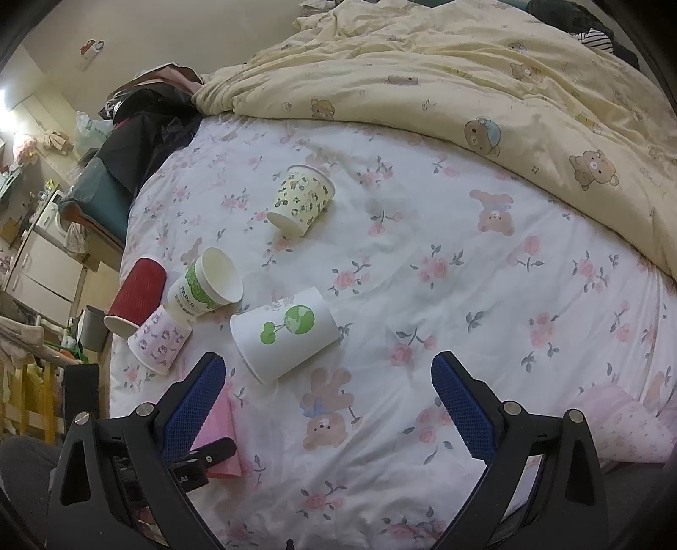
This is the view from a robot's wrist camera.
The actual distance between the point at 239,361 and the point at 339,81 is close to 47.3 centimetres.
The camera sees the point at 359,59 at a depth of 39.3 centimetres.
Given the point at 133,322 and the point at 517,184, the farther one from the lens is the point at 133,322.
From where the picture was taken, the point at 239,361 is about 27.1 centimetres away.
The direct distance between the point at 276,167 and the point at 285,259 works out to 20.6 centimetres.
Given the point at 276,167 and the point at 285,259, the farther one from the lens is the point at 276,167.
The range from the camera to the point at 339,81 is 36.5 centimetres.
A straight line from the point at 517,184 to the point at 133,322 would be 52.3 centimetres long.
